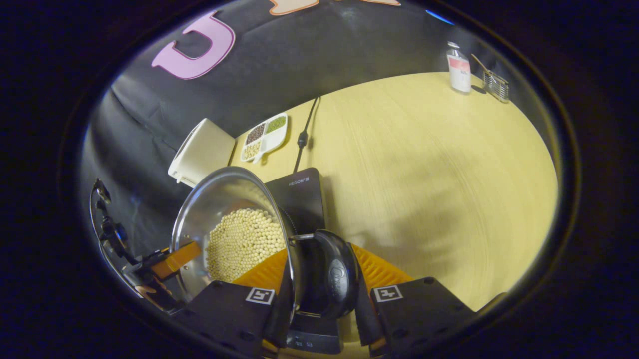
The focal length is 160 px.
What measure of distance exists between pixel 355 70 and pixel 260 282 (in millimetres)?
528

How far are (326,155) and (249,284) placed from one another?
0.278 meters

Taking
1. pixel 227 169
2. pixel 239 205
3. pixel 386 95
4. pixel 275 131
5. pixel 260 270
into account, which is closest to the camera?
pixel 260 270

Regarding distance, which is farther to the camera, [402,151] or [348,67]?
[348,67]

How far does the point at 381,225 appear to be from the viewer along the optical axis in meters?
0.206

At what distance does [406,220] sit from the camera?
192 mm

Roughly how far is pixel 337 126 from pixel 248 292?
14.10 inches

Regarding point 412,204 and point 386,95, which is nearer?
point 412,204

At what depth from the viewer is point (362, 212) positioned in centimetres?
22.7

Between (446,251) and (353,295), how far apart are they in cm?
16.0

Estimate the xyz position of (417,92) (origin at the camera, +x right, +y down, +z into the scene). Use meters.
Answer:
(0.248, -0.262, 0.286)

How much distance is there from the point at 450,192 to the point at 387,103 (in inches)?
10.48

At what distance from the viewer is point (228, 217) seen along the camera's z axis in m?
0.244

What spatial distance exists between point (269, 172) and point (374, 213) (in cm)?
25.1

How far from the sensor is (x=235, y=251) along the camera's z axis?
0.210 m

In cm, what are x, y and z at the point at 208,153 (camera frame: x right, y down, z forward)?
(-32.5, -10.0, 38.1)

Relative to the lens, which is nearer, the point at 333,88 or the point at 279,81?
the point at 279,81

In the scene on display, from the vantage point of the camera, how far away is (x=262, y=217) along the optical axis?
21.6 centimetres

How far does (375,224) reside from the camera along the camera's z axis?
0.210 meters

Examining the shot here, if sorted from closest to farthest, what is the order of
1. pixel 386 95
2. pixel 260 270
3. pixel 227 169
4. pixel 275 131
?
pixel 260 270 → pixel 227 169 → pixel 386 95 → pixel 275 131

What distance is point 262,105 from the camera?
1.357 feet

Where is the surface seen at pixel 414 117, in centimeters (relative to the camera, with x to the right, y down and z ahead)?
(19.2, -15.1, 26.0)

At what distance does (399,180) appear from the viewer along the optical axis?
223 mm
